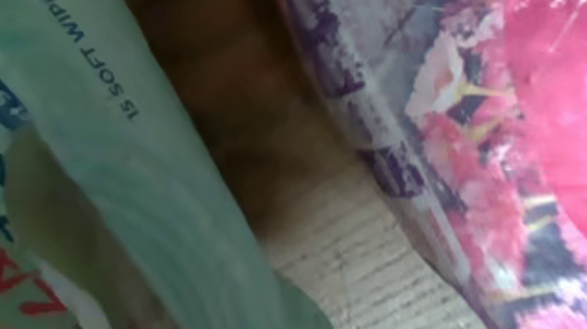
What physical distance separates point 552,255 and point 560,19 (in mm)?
31

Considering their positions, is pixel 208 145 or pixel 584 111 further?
pixel 208 145

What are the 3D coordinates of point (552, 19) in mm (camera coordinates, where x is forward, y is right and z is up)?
(75, 30, 17)

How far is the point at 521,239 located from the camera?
0.278 feet

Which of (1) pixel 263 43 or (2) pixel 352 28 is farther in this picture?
(1) pixel 263 43

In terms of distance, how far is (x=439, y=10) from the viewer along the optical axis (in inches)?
3.02

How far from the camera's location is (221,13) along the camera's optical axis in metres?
0.13

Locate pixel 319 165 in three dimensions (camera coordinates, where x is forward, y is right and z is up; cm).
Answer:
(13.8, 0.5, 0.0)

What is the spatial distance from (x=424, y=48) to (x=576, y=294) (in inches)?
1.58

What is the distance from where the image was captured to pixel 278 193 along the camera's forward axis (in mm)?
139

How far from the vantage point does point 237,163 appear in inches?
5.45

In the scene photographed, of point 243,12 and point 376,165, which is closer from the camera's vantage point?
point 376,165

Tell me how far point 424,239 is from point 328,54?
0.103 feet

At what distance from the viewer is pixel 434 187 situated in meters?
0.09

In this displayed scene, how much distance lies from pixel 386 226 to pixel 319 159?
22 mm

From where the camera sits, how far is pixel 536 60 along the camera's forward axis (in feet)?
0.25

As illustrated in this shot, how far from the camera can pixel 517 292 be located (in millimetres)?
87
